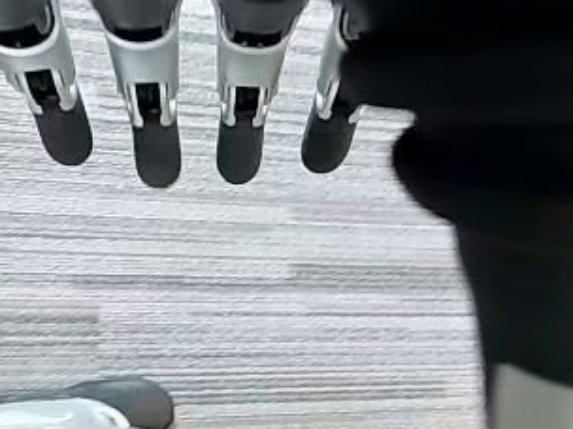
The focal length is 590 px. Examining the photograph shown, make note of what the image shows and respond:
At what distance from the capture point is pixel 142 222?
1.887ft

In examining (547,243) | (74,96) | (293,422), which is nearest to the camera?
(547,243)

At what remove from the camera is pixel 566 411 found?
64 mm

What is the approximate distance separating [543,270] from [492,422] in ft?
0.082

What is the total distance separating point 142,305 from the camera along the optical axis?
1.820 feet

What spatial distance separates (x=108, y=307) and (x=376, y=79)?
1.721 ft

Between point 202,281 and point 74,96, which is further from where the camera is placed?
point 202,281

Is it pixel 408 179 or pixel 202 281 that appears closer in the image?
pixel 408 179

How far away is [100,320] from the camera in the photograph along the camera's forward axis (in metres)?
0.542

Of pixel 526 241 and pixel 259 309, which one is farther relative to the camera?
pixel 259 309

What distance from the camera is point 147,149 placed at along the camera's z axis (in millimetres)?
192

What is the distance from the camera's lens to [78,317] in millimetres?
537

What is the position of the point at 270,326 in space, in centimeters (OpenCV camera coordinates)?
(-1.6, 11.3, 58.4)

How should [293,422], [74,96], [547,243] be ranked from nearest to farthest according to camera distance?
[547,243] < [74,96] < [293,422]

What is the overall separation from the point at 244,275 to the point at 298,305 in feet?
0.211

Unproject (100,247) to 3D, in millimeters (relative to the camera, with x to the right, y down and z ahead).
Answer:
(-179, 32, 559)

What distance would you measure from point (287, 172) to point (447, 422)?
12.43 inches

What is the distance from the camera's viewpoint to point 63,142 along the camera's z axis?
0.548ft

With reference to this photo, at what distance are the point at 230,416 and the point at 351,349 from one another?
0.144 meters

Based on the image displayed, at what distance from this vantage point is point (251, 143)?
0.195 meters

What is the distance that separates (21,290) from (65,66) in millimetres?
446

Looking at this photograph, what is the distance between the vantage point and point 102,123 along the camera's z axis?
59.1cm

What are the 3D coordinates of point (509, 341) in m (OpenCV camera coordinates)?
(0.024, 0.014, 0.065)
